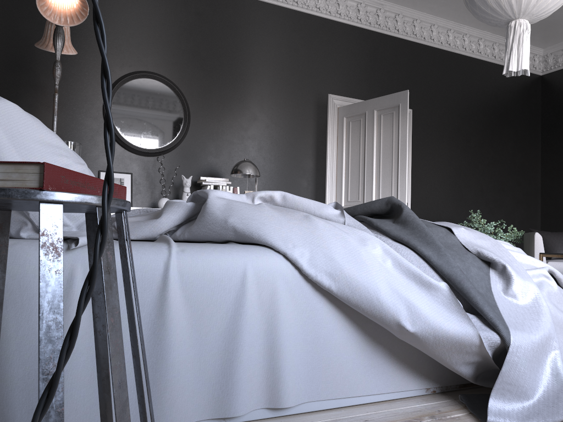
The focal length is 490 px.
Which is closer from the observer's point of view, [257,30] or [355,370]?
[355,370]

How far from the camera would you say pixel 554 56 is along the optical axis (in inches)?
313

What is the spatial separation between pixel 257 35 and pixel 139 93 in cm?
164

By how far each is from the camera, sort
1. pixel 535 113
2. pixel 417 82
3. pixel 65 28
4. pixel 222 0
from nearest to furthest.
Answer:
pixel 65 28 → pixel 222 0 → pixel 417 82 → pixel 535 113

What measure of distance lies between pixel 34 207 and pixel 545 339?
5.49ft

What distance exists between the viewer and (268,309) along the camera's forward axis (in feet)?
5.38

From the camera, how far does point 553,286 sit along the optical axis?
6.49ft

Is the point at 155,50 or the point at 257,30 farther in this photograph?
the point at 257,30

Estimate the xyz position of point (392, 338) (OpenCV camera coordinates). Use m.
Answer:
(0.43, 0.45, 1.87)

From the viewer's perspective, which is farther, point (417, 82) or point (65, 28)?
point (417, 82)

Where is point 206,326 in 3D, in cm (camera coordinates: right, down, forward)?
(-24, 33, 155)

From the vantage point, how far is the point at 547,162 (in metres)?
8.06

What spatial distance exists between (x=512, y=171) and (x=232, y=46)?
494cm

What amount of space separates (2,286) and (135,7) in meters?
4.91

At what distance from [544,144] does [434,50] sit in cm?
264

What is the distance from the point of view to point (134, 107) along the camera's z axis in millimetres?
5199

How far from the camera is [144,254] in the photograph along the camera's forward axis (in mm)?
1483

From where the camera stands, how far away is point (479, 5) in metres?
3.52

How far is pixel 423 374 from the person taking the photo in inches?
76.1

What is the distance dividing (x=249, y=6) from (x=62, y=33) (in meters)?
2.86

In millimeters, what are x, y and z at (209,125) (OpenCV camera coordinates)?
(-831, -1094, 5600)

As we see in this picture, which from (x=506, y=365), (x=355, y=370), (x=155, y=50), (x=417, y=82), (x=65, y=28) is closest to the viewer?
(x=506, y=365)

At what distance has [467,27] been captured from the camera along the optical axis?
7.33 meters
